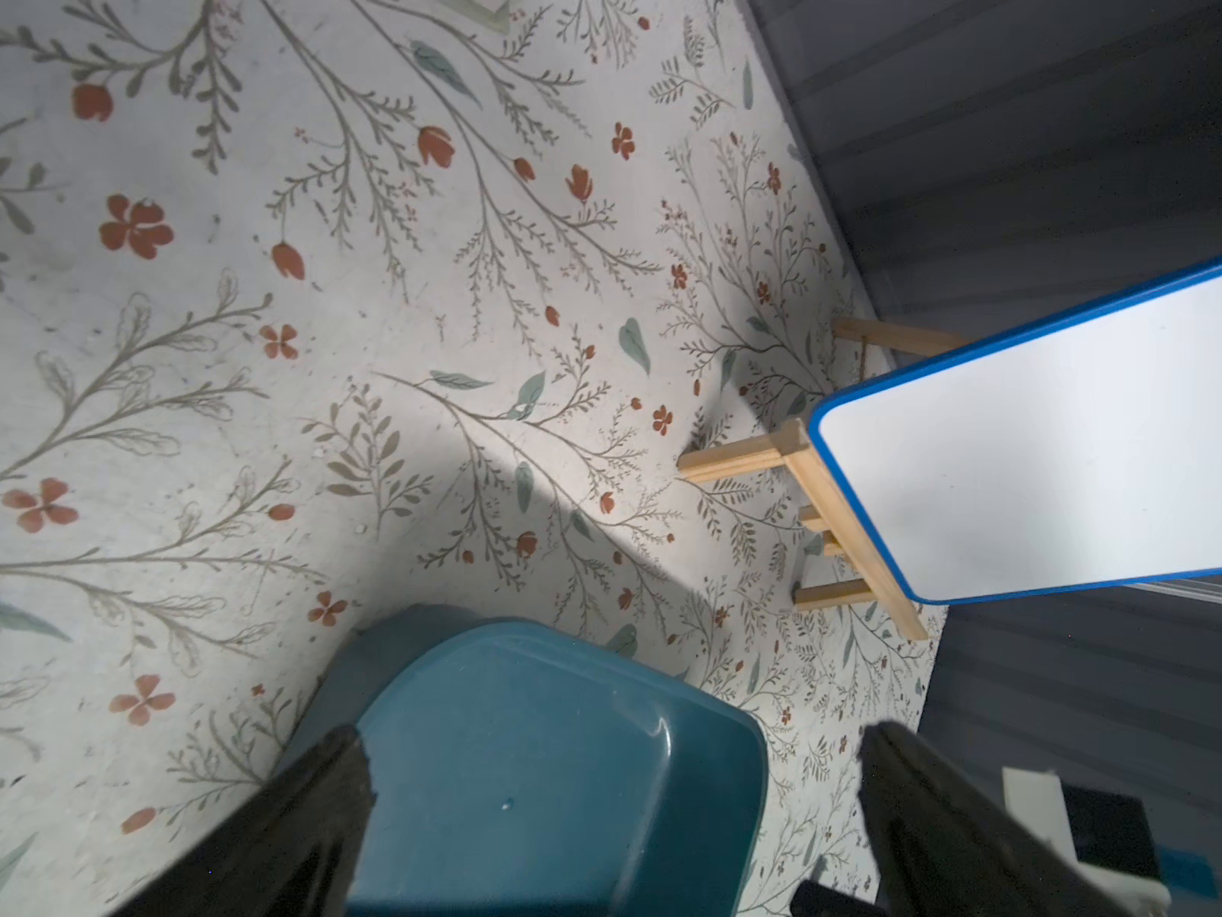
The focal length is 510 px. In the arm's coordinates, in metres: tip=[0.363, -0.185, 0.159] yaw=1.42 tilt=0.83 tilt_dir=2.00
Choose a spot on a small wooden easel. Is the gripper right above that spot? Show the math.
Small wooden easel: pixel (813, 476)
Where the gripper would land: (360, 581)
Error right in the image ~ 0.190 m
Error up in the image ~ 0.032 m
Image right, in the arm's axes = (cos(yaw), sin(yaw)) = (cos(1.42), sin(1.42)) = (0.150, 0.989)
Image up, in the arm's axes = (-sin(yaw), cos(yaw)) = (-0.989, 0.150)
Move = error right * image right + error up * image up = 0.190 * (0.150, 0.989) + 0.032 * (-0.989, 0.150) = (-0.003, 0.193) m
Goal = tip + move = (0.363, -0.185) + (-0.003, 0.193) = (0.360, 0.008) m
Distance to move = sqrt((-0.003)**2 + 0.193**2) = 0.193 m
Lined up (within 0.02 m)? 0.193 >= 0.02, so no
